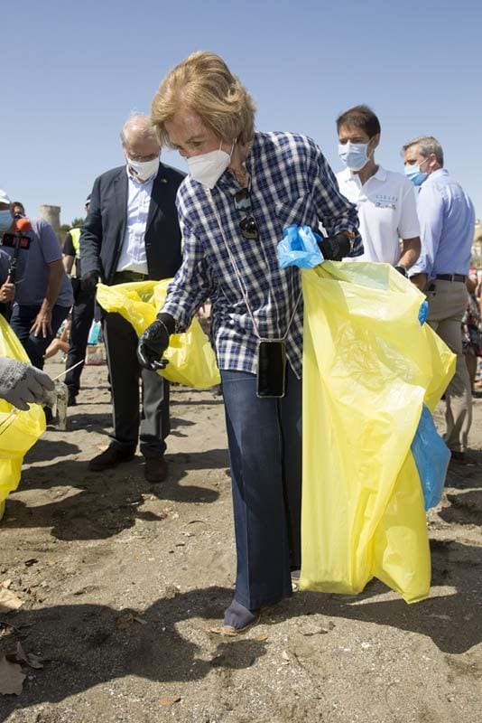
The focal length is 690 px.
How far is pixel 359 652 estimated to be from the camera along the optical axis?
2359 millimetres

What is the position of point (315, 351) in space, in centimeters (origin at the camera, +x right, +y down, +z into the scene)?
(26, -4, 242)

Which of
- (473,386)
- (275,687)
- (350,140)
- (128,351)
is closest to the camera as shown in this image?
(275,687)

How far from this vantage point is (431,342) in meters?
2.67

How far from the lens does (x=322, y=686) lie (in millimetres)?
2188

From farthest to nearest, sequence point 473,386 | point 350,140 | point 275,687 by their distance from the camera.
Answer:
point 473,386, point 350,140, point 275,687

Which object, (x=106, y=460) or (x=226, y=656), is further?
(x=106, y=460)

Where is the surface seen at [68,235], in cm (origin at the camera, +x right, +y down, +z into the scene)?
(-181, -132, 725)

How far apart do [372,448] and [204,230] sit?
968 millimetres

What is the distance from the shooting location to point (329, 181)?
2.54 metres

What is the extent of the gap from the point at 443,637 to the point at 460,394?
7.53 ft

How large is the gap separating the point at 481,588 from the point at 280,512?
93 centimetres

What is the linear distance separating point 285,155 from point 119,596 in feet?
6.04

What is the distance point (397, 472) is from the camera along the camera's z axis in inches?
89.8

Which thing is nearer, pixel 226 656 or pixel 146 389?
pixel 226 656

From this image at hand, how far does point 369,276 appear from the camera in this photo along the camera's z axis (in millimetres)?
2553

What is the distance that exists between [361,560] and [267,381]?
27.3 inches

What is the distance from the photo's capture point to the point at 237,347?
2.51 meters

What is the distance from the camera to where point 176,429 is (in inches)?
226

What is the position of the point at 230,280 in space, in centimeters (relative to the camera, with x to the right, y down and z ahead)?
(-4, -29, 248)

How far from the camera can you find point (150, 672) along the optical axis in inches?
90.0

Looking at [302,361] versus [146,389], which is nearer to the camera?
[302,361]

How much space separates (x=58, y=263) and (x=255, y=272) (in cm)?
304
